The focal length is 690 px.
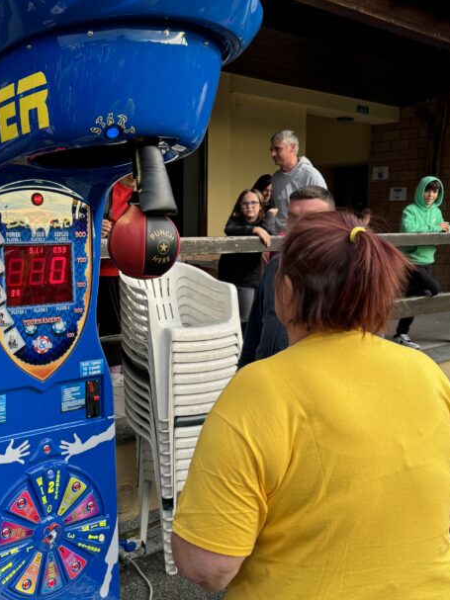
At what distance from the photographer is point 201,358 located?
276 centimetres

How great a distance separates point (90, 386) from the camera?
94.5 inches

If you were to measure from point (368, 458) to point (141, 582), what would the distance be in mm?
2088

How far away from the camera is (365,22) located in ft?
15.1

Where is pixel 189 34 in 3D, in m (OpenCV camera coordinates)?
(-0.09, -0.64, 1.66)

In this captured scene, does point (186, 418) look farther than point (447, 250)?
No

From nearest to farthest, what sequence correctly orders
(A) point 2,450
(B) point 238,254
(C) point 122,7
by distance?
(C) point 122,7
(A) point 2,450
(B) point 238,254

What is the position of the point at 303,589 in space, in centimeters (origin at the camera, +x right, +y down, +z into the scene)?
(12, 43, 104)

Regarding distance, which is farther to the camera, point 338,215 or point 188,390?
point 188,390

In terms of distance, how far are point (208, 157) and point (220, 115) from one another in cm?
46

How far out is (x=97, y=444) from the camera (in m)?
2.42

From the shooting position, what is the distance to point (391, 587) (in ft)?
3.48

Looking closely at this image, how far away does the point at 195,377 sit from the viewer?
9.04 ft

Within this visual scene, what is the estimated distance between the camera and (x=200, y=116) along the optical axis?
5.76 feet

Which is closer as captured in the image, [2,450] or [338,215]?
[338,215]

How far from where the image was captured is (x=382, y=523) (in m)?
1.05

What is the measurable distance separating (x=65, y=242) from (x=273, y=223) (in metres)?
2.23

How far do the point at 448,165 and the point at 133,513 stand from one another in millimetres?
7317

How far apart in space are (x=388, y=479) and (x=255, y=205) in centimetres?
338

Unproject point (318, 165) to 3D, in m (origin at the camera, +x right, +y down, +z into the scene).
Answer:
(1.37, -1.98, 10.28)

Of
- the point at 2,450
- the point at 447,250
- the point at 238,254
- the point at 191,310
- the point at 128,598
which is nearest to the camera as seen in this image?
the point at 2,450

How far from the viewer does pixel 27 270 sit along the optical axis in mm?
2199

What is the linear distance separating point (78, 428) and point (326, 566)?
4.84ft
